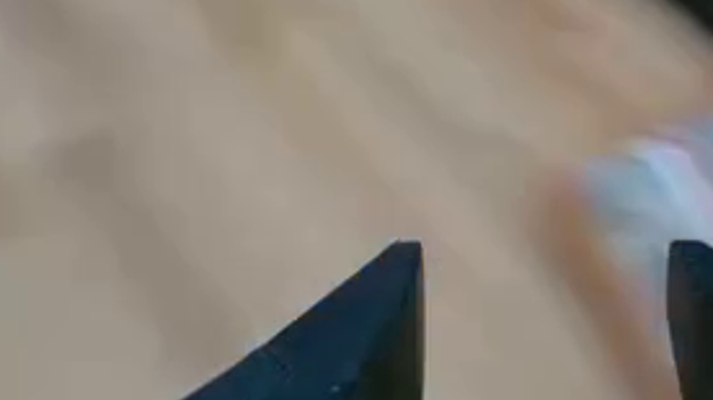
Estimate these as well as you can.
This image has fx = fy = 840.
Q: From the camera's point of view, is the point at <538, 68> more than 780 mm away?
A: no
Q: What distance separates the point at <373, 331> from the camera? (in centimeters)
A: 7.9
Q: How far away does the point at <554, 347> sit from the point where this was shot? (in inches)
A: 13.1
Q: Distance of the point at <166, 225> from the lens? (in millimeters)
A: 392
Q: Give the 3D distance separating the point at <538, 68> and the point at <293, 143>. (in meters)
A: 0.119
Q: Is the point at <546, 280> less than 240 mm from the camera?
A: no
